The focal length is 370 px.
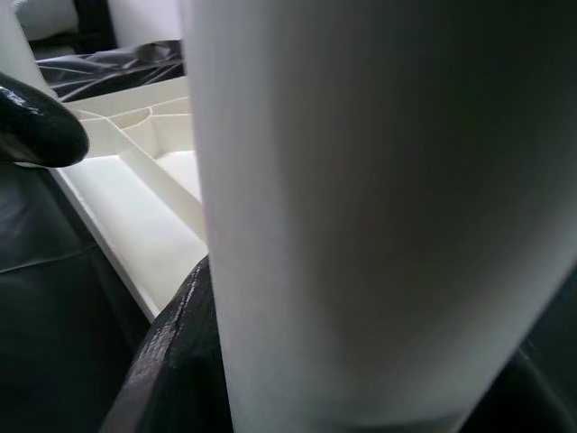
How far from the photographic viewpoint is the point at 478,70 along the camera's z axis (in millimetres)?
40

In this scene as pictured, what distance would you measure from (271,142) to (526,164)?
0.03 m

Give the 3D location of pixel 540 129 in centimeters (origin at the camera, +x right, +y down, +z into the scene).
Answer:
(3.0, -1.0, 4.3)

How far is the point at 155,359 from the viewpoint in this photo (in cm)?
5.8

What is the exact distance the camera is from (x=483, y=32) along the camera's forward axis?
38 mm

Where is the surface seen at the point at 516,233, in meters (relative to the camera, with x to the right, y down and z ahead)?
(0.031, 0.003, 0.050)

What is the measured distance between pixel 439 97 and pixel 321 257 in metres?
0.03

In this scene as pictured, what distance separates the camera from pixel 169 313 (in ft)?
0.22

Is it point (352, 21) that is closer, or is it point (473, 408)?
point (352, 21)

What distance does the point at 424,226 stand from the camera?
0.162 feet

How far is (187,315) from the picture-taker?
6.3 centimetres

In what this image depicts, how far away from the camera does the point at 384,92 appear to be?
43 mm

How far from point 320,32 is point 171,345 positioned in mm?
51

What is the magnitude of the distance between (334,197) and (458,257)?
0.02 m

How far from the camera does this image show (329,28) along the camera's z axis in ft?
0.14

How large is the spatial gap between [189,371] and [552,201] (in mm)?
57

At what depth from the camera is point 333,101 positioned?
46 millimetres

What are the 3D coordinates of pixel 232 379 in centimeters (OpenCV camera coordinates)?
(-1.0, 2.9, 6.2)

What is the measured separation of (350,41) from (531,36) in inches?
0.74
